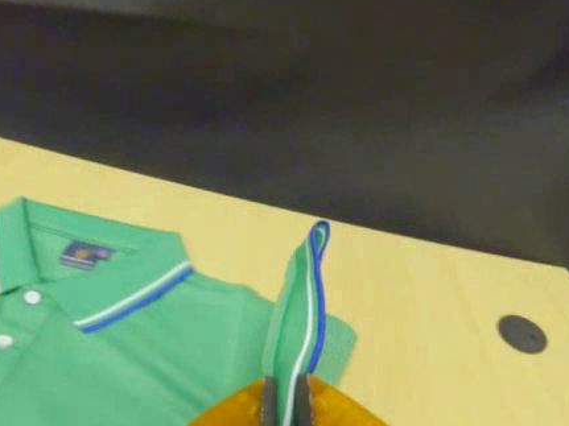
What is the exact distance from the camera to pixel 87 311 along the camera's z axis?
9.49 inches

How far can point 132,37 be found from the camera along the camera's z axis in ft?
1.18

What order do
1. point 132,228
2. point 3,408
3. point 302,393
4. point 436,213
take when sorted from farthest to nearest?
point 436,213
point 132,228
point 3,408
point 302,393

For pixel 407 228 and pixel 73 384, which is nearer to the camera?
pixel 73 384

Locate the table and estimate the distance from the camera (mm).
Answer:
[448, 369], 267 mm

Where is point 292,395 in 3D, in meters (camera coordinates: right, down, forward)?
(0.002, 0.069, 0.129)

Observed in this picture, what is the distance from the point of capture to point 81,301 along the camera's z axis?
0.809 feet

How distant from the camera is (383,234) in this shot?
42.3cm

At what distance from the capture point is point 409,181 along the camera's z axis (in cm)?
40.7

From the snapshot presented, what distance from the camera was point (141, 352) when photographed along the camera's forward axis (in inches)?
9.04

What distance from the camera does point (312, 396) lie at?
0.13 m

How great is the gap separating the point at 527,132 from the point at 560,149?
4.3 centimetres

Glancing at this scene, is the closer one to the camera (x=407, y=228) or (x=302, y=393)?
(x=302, y=393)

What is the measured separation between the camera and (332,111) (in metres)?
0.38

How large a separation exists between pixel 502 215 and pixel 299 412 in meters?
0.37

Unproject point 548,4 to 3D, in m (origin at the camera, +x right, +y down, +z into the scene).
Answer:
(0.230, -0.204, 0.272)

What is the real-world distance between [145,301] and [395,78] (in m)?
0.29

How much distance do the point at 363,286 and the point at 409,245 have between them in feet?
0.33
